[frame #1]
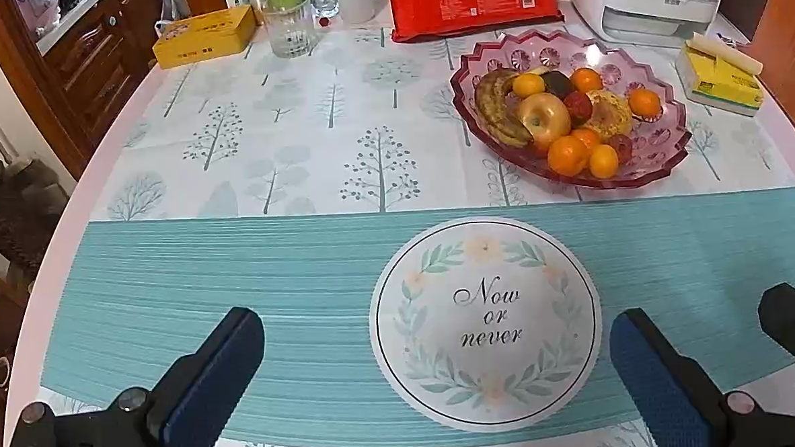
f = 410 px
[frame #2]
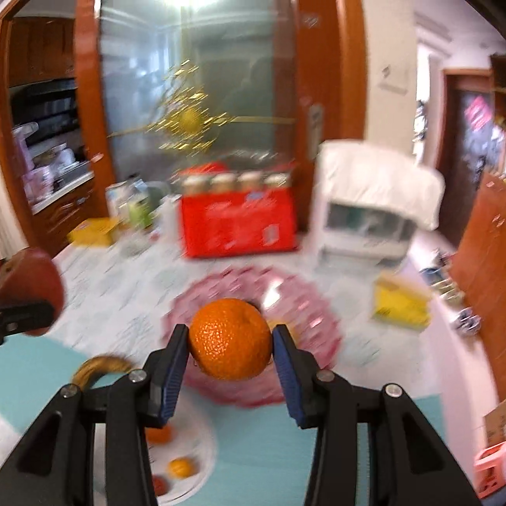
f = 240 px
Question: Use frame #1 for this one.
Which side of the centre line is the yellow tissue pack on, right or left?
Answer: left

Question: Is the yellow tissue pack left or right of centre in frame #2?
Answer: right

